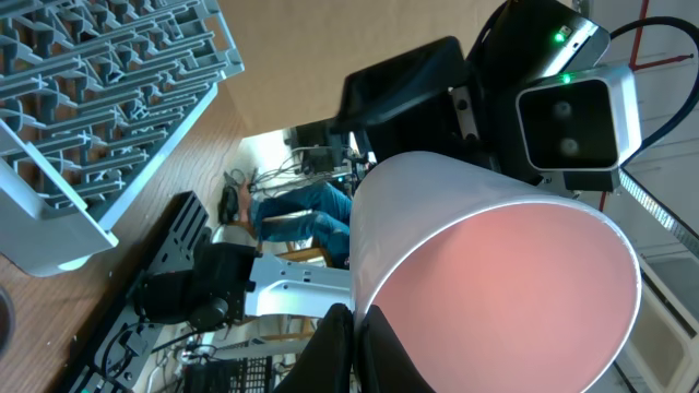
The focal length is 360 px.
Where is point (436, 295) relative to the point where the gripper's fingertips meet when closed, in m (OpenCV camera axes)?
(0.032, 0.003, 0.036)

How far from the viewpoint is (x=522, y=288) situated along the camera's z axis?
119 mm

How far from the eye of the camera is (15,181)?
0.931 feet

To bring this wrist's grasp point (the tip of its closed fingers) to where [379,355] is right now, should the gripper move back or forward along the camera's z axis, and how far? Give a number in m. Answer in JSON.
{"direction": "back", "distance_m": 0.030}

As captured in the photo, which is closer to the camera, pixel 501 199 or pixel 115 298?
pixel 501 199

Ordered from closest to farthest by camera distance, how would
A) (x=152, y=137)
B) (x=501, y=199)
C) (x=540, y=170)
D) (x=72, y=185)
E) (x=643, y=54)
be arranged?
(x=501, y=199) → (x=540, y=170) → (x=72, y=185) → (x=152, y=137) → (x=643, y=54)

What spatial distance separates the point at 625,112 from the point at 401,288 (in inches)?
4.91

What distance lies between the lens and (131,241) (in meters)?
0.471

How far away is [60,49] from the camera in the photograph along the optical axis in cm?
40.3

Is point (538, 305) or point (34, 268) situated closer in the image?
point (538, 305)

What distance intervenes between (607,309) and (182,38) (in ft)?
2.438

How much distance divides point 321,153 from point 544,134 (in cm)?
315.8

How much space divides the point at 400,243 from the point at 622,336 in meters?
0.071

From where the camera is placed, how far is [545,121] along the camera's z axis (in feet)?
0.563

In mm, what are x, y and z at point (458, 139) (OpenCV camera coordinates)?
(59, -32, 196)

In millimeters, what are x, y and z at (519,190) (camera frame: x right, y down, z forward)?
(38, -2, 81)

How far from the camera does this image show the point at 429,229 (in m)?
0.076

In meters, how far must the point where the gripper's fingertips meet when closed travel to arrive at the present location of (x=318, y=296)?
0.345

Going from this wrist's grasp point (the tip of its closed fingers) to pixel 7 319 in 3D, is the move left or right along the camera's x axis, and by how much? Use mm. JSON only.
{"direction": "left", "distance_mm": 295}

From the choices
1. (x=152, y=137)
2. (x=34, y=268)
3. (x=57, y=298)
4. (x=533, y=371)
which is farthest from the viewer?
(x=152, y=137)

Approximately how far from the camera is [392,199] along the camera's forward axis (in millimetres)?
105

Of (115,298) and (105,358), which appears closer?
(105,358)

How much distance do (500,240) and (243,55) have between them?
0.816m

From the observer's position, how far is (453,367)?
11.8 cm

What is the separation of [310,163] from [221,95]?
2.506 meters

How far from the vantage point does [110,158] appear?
0.409 m

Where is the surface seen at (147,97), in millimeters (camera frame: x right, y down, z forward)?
(-305, -148, 525)
